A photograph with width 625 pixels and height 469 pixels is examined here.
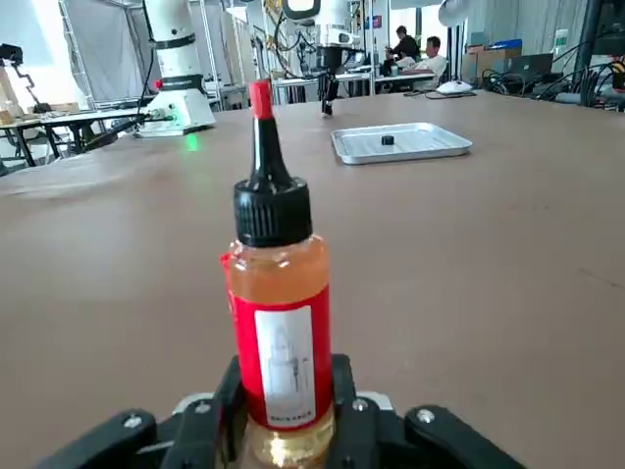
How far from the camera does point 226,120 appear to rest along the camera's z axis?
4.312 feet

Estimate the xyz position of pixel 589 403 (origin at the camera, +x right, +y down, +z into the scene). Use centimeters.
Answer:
(11.1, 6.8, 15.1)

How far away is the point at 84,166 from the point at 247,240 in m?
0.79

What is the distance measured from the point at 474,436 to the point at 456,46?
1.81m

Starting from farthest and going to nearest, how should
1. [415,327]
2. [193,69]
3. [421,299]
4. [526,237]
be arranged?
[193,69] > [526,237] > [421,299] > [415,327]

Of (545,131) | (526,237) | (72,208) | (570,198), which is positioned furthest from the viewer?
(545,131)

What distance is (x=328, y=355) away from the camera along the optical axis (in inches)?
4.96

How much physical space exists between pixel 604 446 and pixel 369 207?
0.28 meters

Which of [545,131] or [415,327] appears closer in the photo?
[415,327]

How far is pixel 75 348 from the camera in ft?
0.71

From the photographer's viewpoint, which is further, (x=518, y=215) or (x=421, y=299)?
(x=518, y=215)

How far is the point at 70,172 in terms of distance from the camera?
712 mm

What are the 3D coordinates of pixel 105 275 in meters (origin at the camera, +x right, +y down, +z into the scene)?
(-0.164, 0.032, 0.300)

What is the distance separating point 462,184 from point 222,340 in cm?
32.5

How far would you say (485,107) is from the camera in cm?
101.2

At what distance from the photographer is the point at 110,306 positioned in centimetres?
25.5

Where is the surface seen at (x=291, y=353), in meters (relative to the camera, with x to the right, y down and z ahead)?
(-0.006, 0.036, 0.114)

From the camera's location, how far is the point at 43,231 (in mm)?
410

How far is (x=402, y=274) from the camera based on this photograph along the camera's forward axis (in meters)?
0.26

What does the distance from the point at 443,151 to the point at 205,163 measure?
1.299 feet

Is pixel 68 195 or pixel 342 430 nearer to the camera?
pixel 342 430

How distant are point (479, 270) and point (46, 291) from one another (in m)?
0.31

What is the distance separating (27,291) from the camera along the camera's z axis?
0.935 feet
